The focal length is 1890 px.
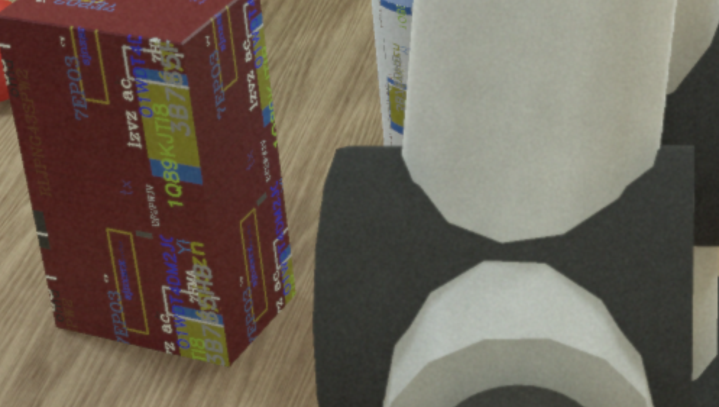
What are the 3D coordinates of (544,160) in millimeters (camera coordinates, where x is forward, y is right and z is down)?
(537, 53, -12)

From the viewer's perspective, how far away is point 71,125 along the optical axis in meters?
0.78

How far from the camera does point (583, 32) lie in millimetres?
527

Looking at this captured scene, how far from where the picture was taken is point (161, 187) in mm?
775

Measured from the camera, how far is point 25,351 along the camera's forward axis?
834mm

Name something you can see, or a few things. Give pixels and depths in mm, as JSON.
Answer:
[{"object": "box", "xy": [151, 155], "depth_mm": 769}]

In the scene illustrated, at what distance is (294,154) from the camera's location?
3.183ft

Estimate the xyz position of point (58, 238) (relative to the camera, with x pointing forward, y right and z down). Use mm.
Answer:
(818, -130, 15)

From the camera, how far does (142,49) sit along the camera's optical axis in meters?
0.74

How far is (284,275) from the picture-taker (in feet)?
2.76

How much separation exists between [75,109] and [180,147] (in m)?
0.05

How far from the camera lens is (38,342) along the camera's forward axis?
0.84 m
